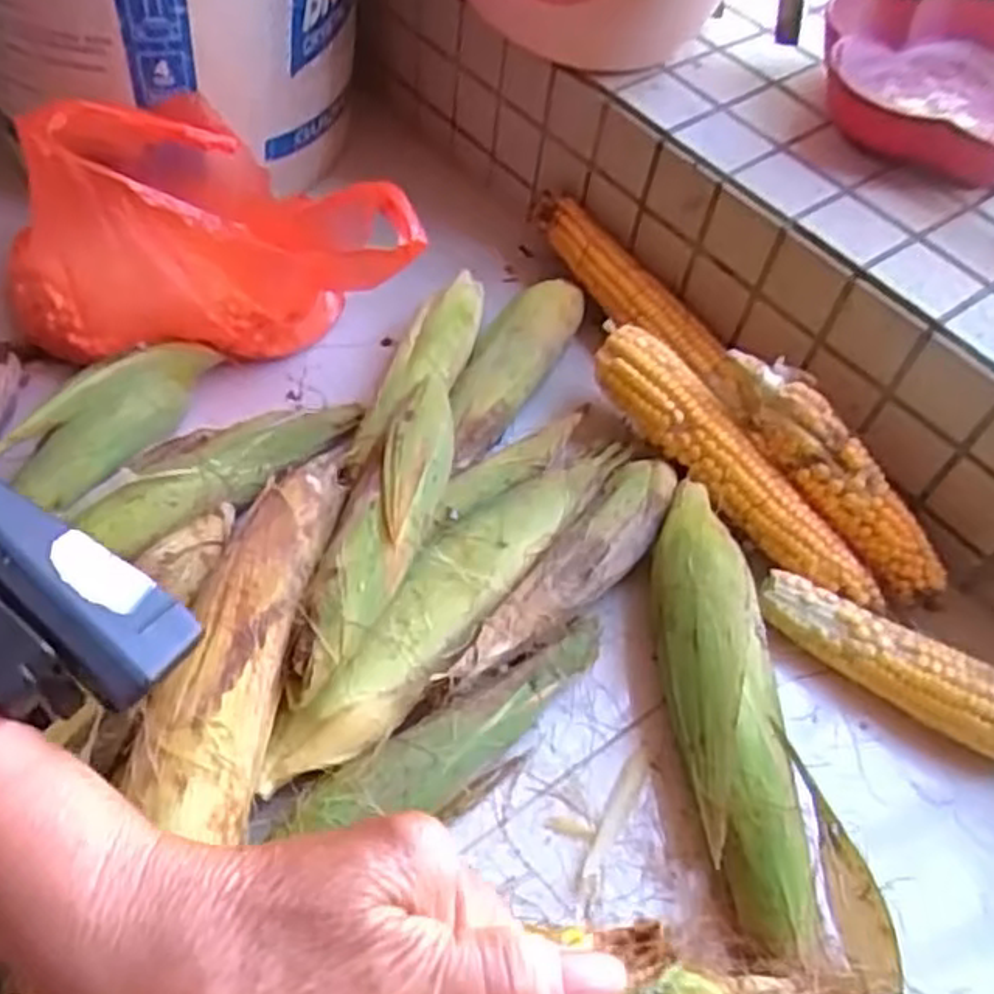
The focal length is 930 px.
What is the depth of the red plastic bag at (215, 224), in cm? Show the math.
Edges: (12, 245), (426, 235)
Actual size ~ 25.0 cm
Apparent size = sqrt((426 - 12)**2 + (245 - 235)**2) = 414 px
Distance = focal length * actual size / apparent size = 930 * 25.0 / 414 = 56.2 cm
